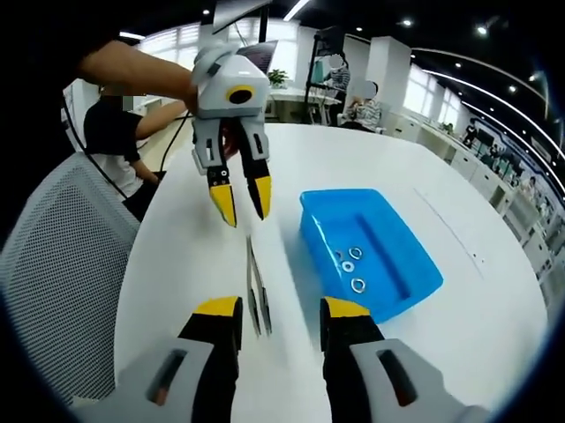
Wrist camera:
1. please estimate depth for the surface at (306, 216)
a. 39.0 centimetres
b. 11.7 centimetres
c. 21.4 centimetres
c
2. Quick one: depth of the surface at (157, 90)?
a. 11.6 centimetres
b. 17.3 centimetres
b
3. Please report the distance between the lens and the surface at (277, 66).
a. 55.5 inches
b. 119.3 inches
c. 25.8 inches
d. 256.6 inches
b
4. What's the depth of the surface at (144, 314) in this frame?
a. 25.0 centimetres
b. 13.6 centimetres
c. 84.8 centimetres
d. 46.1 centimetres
b
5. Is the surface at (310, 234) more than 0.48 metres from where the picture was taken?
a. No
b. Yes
a
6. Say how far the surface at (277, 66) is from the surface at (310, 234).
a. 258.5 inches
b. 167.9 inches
b
